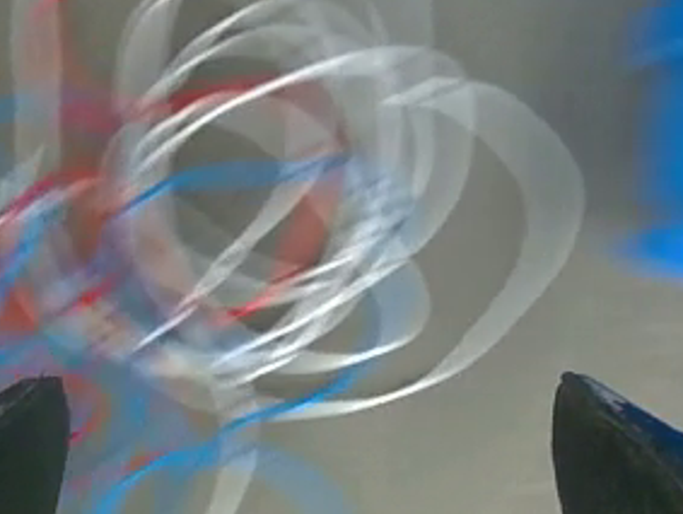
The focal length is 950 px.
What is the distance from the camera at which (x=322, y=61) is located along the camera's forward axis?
0.959 feet

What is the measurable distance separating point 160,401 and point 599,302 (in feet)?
0.474

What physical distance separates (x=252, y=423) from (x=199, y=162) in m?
0.086

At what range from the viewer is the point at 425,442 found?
1.007ft

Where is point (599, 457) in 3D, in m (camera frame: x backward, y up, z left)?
(-0.123, -0.026, -0.033)

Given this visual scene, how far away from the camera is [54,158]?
0.967ft

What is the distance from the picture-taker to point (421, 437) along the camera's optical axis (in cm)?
30.7

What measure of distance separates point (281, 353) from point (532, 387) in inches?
3.21

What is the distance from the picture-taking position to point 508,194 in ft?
0.977

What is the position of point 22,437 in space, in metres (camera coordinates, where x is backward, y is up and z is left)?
(-0.125, -0.025, 0.043)

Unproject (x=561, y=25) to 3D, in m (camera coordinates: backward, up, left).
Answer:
(-0.292, 0.071, -0.067)

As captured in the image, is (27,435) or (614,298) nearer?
(27,435)

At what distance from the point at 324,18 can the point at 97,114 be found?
77 millimetres

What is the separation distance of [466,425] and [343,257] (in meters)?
0.068

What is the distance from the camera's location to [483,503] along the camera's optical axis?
309 millimetres

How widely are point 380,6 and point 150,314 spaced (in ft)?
0.395

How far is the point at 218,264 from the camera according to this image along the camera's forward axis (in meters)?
0.299

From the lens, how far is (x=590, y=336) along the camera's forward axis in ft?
0.997

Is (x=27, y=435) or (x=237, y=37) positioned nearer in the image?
(x=27, y=435)

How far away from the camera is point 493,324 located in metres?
0.303

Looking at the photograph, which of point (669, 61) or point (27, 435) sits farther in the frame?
point (669, 61)
